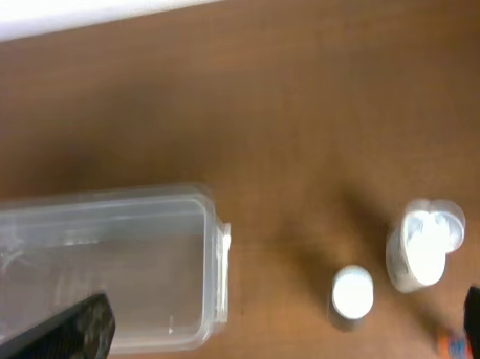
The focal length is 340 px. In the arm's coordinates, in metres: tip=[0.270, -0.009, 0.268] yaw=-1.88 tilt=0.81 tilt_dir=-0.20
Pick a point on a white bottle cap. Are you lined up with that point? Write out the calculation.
White bottle cap: pixel (353, 282)
Where the gripper would land, going straight down: (306, 318)
Offset right in the image ≈ 0.039 m
Offset up in the image ≈ 0.025 m
Image right, in the arm's axes = (cos(yaw), sin(yaw)) = (cos(-1.88), sin(-1.88)) = (-0.304, -0.953)
Image up, in the arm's axes = (-sin(yaw), cos(yaw)) = (0.953, -0.304)
Move = offset right · image right + offset up · image up = 0.039 · (-0.304, -0.953) + 0.025 · (0.953, -0.304) = (0.012, -0.045) m
New position = tip + move = (0.270, -0.009) + (0.012, -0.045) = (0.282, -0.054) m
Length of the move = √(0.012² + (-0.045)²) = 0.047 m
Lined up (within 0.02 m)? 0.047 ≥ 0.02, so no
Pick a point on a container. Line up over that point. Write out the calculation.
Container: pixel (132, 244)
Where the gripper would land, going straight down: (306, 318)
Offset right in the image ≈ -0.208 m
Offset up in the image ≈ 0.083 m
Image right, in the arm's axes = (cos(yaw), sin(yaw)) = (cos(-1.88), sin(-1.88)) = (-0.304, -0.953)
Image up, in the arm's axes = (-sin(yaw), cos(yaw)) = (0.953, -0.304)
Move = offset right · image right + offset up · image up = -0.208 · (-0.304, -0.953) + 0.083 · (0.953, -0.304) = (0.142, 0.173) m
New position = tip + move = (0.270, -0.009) + (0.142, 0.173) = (0.412, 0.164) m
Length of the move = √(0.142² + 0.173²) = 0.224 m
Lined up before moving (within 0.02 m)? 0.224 ≥ 0.02, so no
